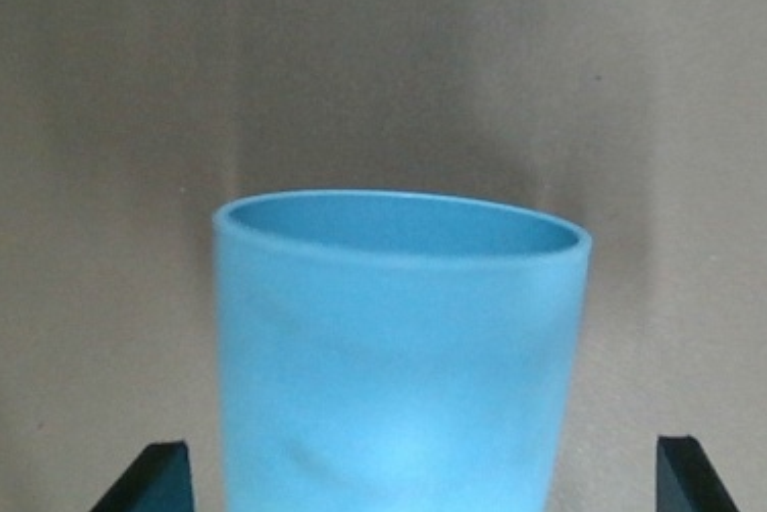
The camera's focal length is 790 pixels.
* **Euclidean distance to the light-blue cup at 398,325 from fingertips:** 37 mm.
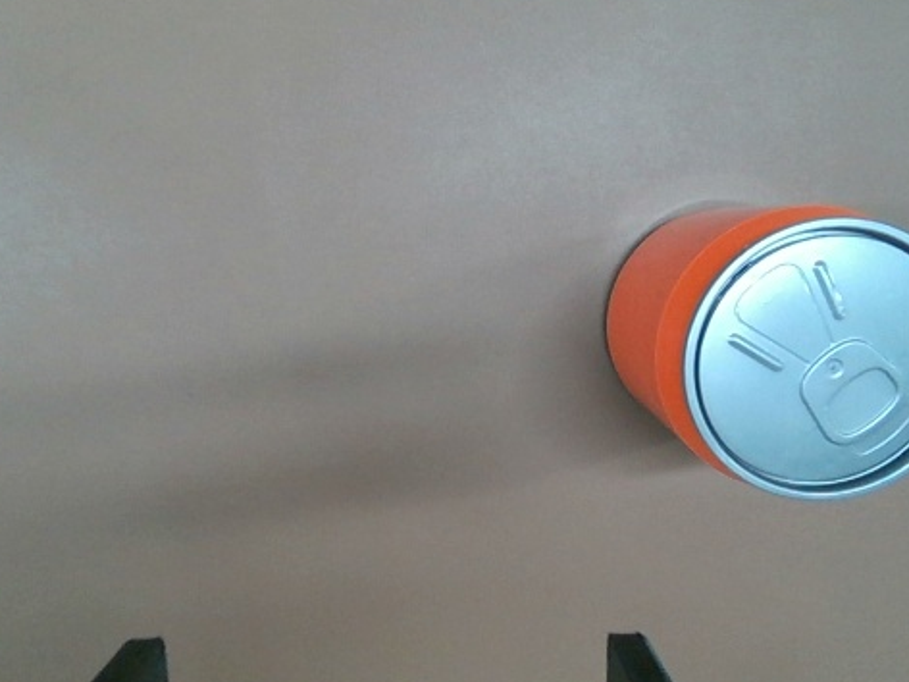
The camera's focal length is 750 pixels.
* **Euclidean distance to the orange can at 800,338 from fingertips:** 343 mm.
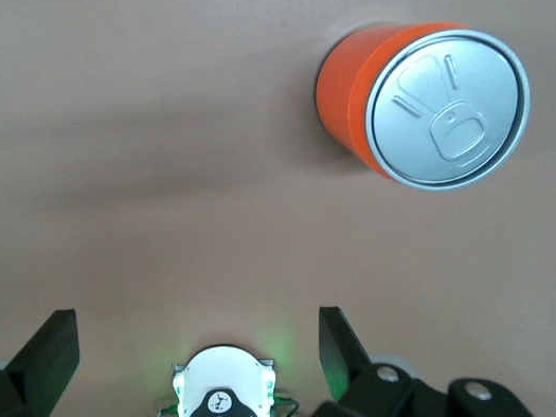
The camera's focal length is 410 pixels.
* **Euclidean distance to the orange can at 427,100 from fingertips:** 341 mm.
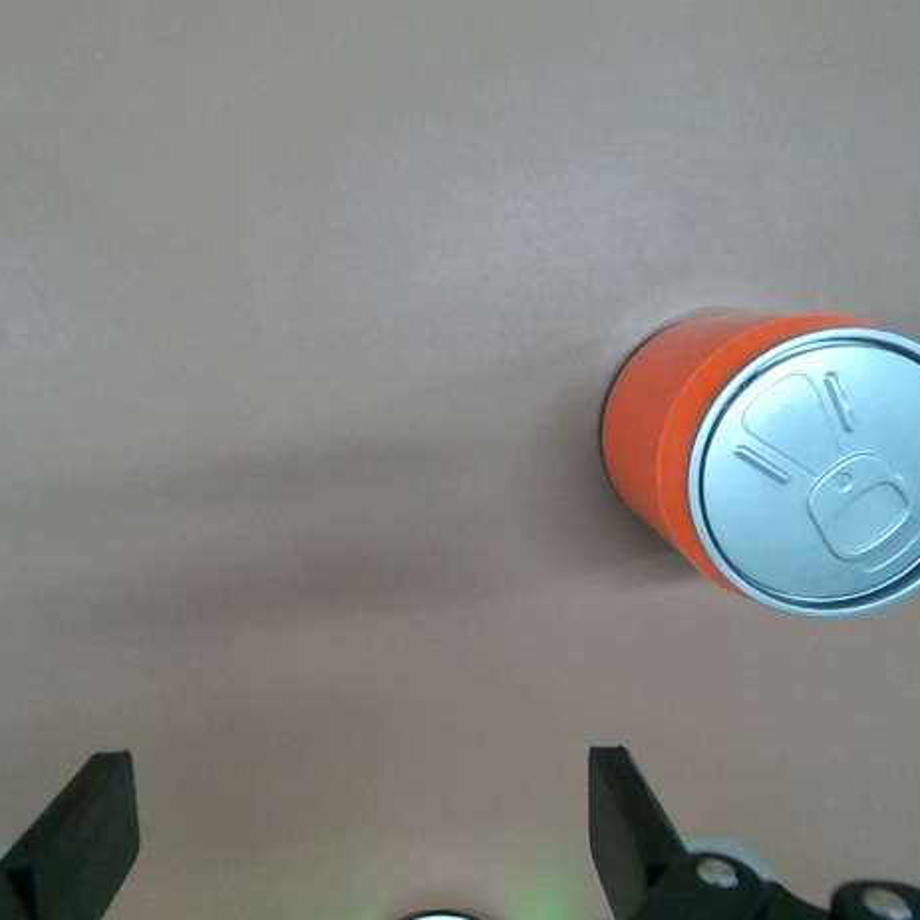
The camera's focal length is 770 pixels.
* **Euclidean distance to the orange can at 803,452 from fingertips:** 349 mm.
